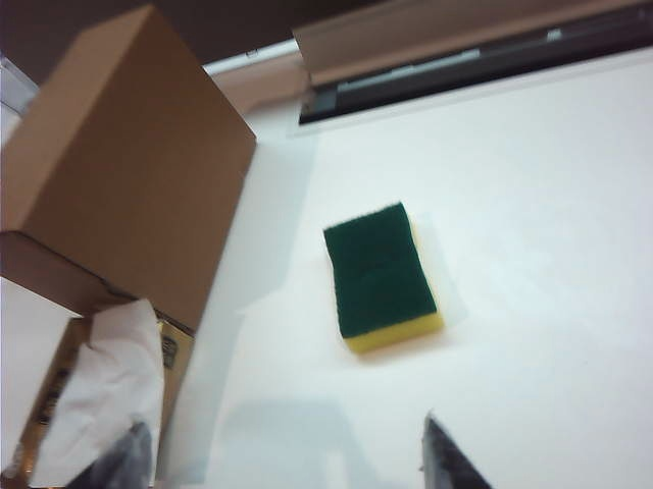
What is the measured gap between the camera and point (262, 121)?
0.550 m

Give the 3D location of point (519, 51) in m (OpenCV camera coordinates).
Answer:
(0.184, -0.188, 0.457)

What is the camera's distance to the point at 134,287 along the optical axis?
35.1 centimetres

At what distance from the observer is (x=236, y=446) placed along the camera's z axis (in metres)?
0.343

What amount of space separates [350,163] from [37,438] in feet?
1.119

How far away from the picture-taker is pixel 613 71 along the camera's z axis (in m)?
0.400

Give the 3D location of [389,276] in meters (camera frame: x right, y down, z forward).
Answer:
(0.042, 0.025, 0.339)

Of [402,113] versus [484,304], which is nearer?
[484,304]

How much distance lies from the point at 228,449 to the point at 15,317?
0.340m

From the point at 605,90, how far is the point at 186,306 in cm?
40.1

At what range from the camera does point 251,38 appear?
23.11 inches

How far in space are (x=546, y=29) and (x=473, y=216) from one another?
23.2 centimetres

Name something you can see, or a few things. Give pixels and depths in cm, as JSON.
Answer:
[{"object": "sponge", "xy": [380, 273], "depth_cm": 34.5}]

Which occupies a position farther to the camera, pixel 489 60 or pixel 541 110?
pixel 489 60

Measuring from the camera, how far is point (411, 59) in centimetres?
51.5

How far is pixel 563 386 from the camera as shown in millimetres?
284

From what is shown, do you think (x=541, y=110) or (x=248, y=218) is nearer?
(x=541, y=110)

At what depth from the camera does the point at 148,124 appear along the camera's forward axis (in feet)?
1.246
